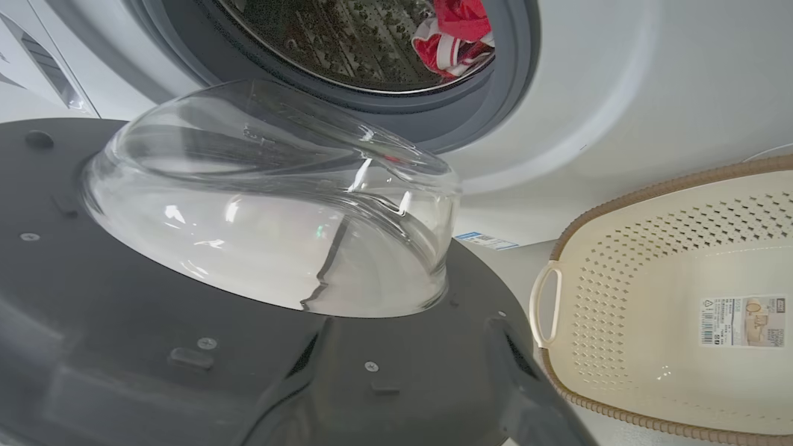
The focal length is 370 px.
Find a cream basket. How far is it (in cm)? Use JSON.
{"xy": [631, 299], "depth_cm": 49.8}
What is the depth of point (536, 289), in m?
0.456
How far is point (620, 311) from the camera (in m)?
0.495
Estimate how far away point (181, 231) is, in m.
0.198
